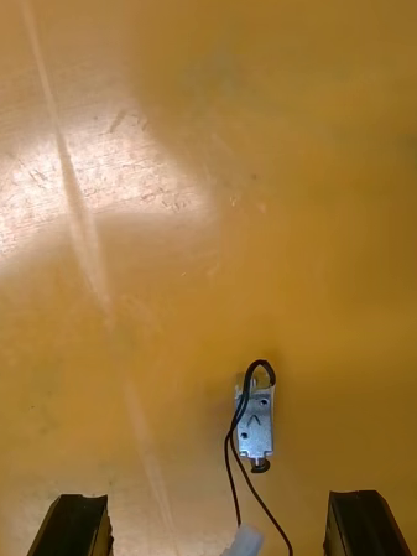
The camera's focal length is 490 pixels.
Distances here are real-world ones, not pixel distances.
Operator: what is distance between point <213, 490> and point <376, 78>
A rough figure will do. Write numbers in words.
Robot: Thirteen centimetres
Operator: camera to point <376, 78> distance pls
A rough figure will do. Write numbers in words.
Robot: Twelve centimetres
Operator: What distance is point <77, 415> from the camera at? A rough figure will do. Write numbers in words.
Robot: Fifteen centimetres
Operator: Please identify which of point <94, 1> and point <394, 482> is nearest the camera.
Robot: Point <94, 1>
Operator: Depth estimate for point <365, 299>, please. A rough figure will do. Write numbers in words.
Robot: Fourteen centimetres
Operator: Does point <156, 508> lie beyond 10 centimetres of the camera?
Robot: Yes
